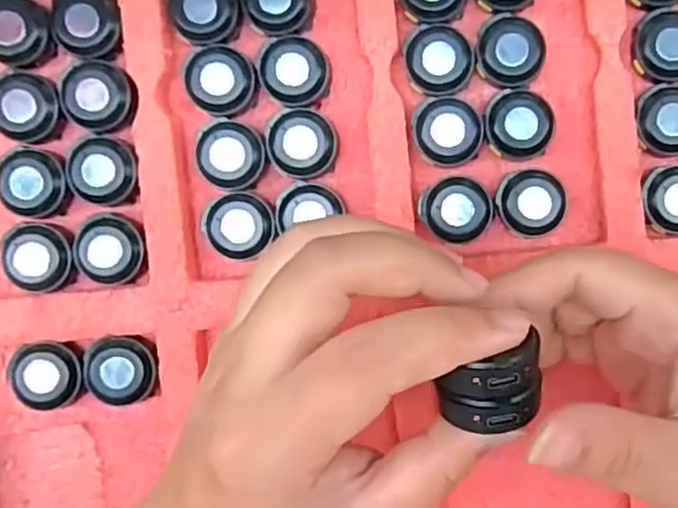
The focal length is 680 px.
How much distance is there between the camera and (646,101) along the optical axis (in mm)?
273

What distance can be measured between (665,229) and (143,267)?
22.4 cm

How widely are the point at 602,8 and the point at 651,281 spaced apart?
14.2cm

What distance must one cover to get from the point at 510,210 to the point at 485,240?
19 millimetres

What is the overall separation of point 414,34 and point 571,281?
14.0 centimetres

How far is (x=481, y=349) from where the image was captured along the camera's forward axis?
0.16 meters

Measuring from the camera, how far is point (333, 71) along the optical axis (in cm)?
30.3

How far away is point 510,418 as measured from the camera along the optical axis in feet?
0.58

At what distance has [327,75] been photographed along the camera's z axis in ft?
0.99

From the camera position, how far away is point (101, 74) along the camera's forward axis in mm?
307

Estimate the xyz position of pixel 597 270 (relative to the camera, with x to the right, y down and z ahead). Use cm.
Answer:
(7.8, 0.5, 19.4)

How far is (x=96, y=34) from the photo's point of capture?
30.5cm

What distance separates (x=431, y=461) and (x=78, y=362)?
0.598 feet

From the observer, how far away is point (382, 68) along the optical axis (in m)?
0.29

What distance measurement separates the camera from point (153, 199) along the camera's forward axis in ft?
1.00

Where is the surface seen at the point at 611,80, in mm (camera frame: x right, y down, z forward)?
(116, -74, 273)

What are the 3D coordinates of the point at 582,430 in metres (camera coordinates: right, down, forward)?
(0.062, 0.045, 0.164)

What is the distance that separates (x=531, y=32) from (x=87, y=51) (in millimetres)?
188
